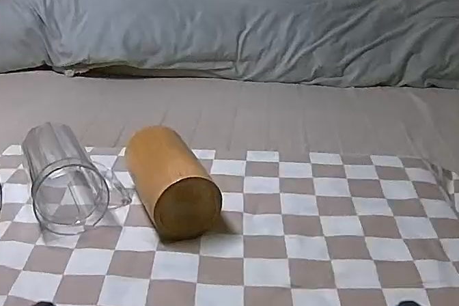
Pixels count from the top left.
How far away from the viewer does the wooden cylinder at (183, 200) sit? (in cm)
46.3 cm.
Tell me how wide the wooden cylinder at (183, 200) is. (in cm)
6.7 cm.
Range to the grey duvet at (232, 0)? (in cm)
116.3 cm.
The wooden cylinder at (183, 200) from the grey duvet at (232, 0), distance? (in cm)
83.1 cm.
